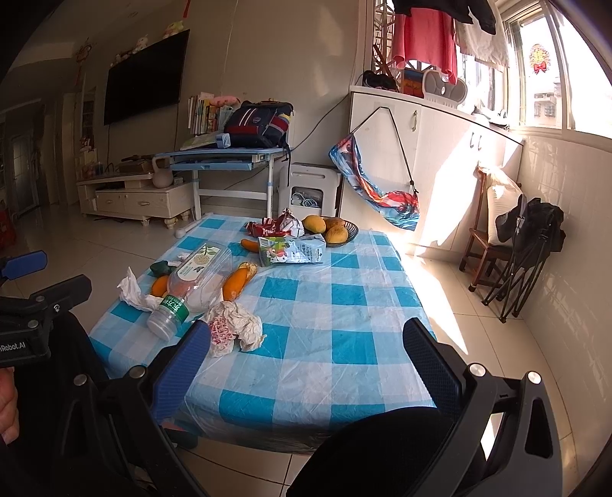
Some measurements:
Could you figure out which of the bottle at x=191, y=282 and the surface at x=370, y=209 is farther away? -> the surface at x=370, y=209
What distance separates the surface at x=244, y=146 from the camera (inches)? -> 43.8 inches
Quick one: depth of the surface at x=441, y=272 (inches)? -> 51.2 inches
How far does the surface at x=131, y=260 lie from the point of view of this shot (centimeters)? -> 113.7 centimeters
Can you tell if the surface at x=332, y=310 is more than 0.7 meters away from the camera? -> no
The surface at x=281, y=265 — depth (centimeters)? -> 43.7 centimeters
